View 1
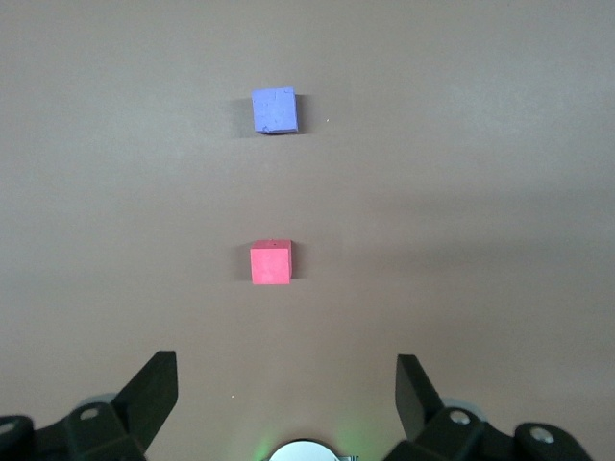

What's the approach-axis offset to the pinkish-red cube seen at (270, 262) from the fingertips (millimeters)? 423 millimeters
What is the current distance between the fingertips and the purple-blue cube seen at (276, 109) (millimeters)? 447 millimeters
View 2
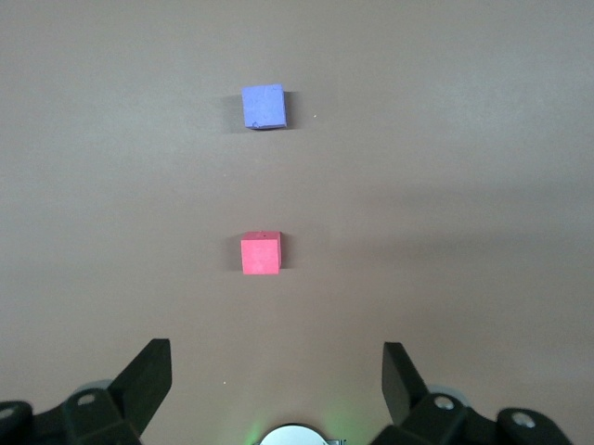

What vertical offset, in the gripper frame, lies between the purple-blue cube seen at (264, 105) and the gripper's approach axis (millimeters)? 211 millimeters up
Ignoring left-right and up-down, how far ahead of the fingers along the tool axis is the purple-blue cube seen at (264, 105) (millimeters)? 395 millimeters
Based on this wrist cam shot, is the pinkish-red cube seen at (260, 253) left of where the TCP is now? Yes
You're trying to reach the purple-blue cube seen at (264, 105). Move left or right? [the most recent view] Left
